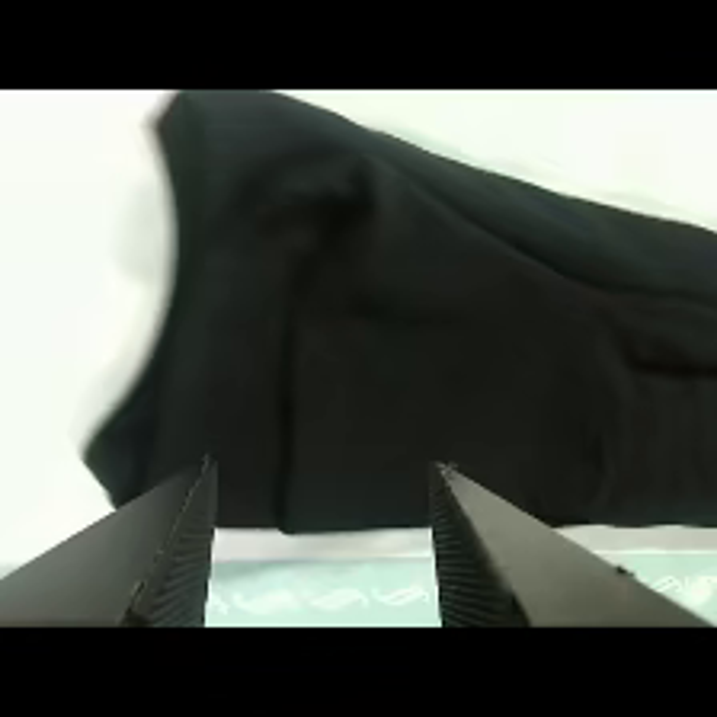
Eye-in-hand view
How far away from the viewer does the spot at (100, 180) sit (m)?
0.301
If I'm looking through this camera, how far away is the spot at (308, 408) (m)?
0.342
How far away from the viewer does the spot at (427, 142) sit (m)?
0.364
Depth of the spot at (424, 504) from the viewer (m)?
0.369
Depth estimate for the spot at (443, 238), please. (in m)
0.359
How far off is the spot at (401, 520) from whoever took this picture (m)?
0.365
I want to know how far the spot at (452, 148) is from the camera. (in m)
0.371
